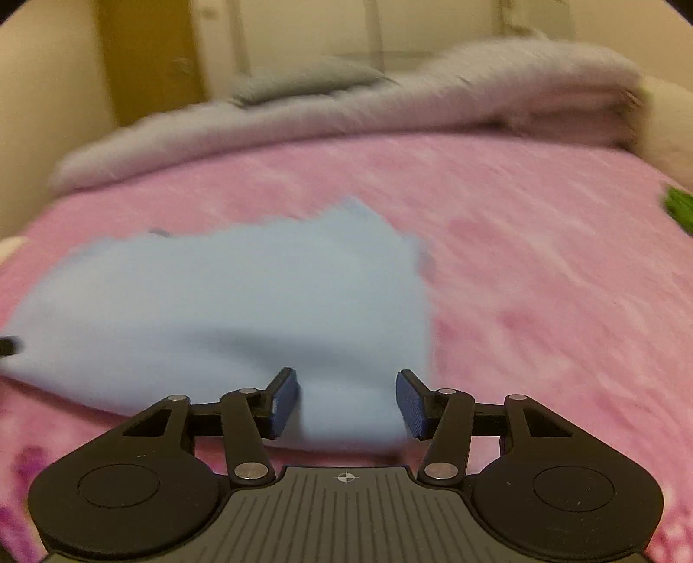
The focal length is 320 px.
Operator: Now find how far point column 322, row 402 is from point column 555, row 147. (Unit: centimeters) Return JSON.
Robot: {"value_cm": 68.2}
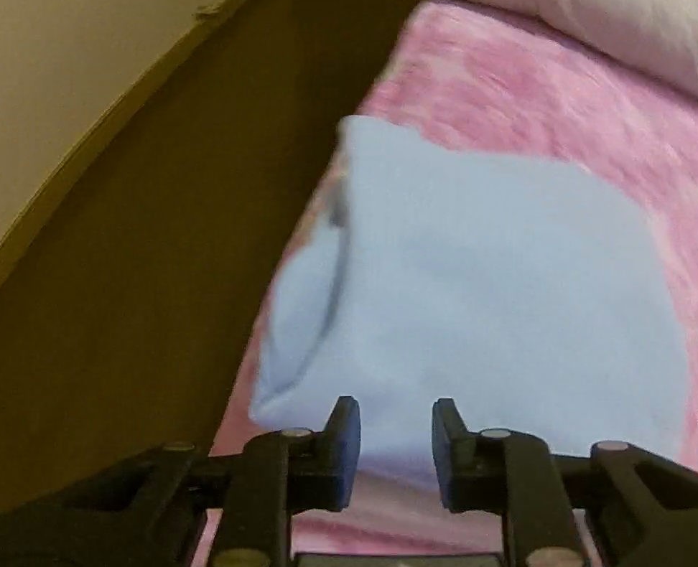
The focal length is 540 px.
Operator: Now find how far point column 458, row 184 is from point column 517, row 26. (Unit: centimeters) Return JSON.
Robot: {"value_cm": 47.4}
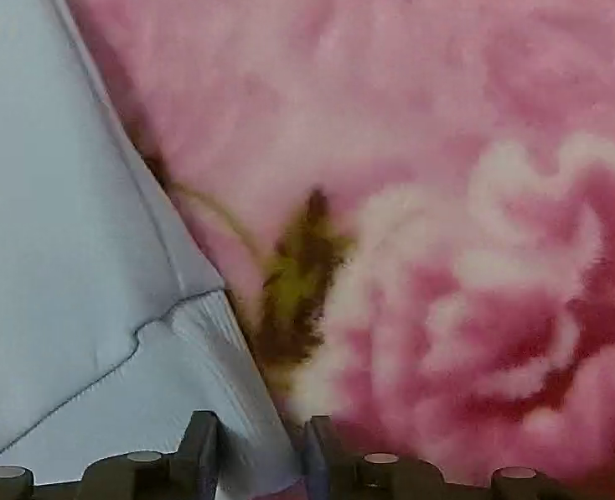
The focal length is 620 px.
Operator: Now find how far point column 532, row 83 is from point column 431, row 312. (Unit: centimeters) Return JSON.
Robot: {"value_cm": 7.6}
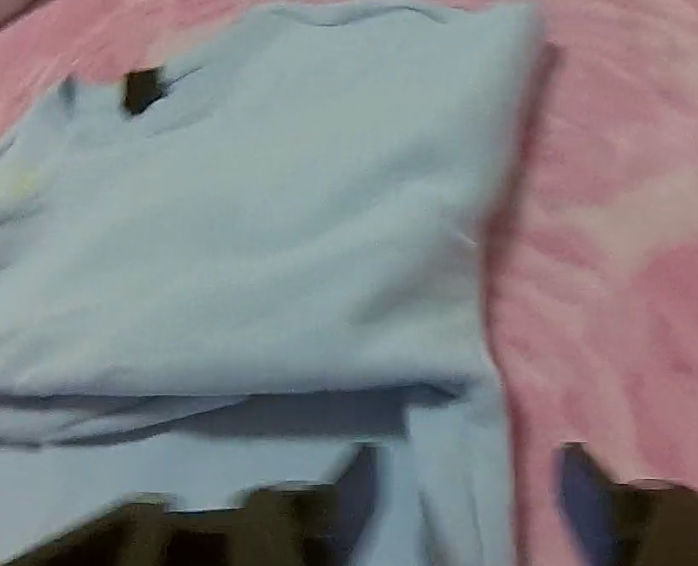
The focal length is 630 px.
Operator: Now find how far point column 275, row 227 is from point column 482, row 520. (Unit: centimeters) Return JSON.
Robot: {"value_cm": 12.4}
